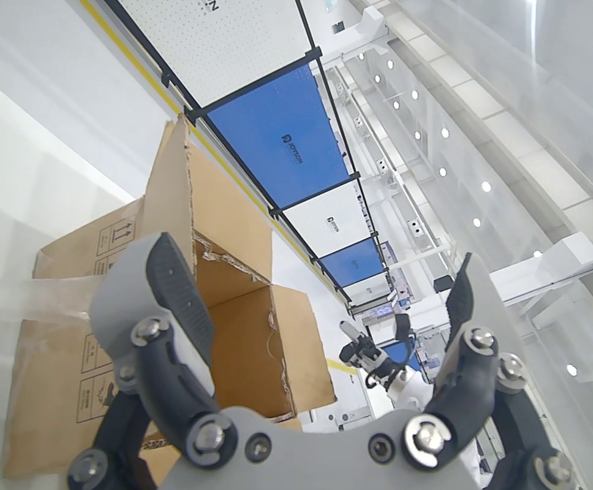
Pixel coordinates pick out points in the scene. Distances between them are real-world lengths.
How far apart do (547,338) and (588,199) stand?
2.948m

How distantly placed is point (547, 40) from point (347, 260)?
14.602ft

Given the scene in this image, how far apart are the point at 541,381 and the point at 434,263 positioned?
3.080m

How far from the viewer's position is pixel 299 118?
2659 mm

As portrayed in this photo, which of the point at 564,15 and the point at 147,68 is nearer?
the point at 147,68

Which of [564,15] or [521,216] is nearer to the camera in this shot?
[564,15]

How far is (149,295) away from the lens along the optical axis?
8.6cm

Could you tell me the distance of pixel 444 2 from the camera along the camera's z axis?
513.3cm

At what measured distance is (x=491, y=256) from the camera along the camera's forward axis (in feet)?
19.168

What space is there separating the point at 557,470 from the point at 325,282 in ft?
16.724

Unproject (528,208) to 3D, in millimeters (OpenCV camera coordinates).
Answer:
(4155, -660, 4843)

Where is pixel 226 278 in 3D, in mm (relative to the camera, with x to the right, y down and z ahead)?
(-118, 56, 509)

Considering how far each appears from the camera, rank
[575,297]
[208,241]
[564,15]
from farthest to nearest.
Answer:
[575,297]
[564,15]
[208,241]

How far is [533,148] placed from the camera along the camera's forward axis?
14.774 feet

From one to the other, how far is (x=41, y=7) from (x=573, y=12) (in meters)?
5.568

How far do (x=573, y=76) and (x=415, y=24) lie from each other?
3.722 meters

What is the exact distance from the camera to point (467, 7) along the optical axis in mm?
4735

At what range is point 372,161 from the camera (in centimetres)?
691.2

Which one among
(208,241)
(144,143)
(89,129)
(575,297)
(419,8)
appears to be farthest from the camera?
(419,8)

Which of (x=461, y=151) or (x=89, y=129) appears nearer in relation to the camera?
(x=89, y=129)

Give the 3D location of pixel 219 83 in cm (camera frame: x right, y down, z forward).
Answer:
(-60.6, -126.5, 229.0)

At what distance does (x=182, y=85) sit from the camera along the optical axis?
2.264 metres

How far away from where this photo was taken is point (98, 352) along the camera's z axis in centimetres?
25.4
